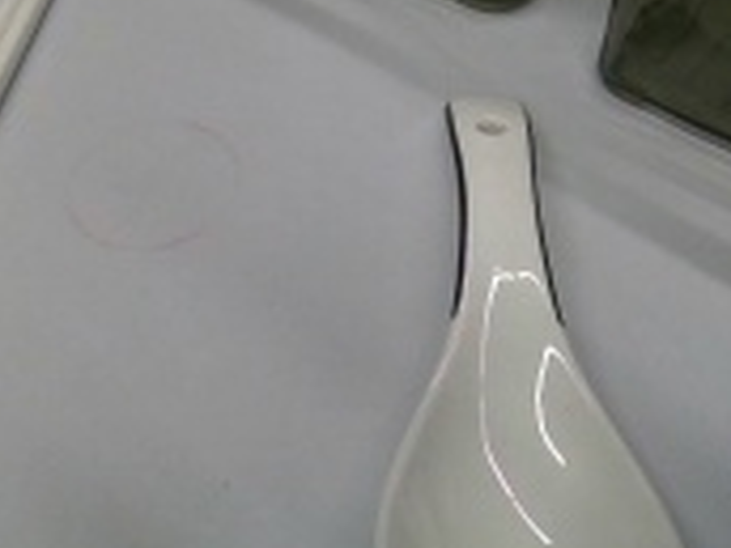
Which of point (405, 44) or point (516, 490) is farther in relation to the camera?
point (405, 44)

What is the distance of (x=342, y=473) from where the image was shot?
0.519 feet

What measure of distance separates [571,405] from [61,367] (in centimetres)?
9.2

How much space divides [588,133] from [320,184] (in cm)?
5.9

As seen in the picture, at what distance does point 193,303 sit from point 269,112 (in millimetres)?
57

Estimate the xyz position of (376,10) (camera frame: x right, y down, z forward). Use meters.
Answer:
(0.002, -0.068, 0.238)

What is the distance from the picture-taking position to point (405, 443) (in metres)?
0.153

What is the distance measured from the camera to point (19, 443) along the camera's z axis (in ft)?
0.526

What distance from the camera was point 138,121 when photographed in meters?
0.214

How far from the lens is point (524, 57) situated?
0.741ft

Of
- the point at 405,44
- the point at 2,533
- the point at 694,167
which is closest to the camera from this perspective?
the point at 2,533

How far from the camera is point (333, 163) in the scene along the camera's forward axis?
204 millimetres

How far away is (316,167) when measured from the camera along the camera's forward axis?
20.3 centimetres

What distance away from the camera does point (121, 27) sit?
0.237 meters

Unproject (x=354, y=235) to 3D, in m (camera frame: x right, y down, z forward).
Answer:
(-0.003, -0.008, 0.191)

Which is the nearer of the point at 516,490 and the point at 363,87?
the point at 516,490

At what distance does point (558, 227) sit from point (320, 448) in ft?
0.223
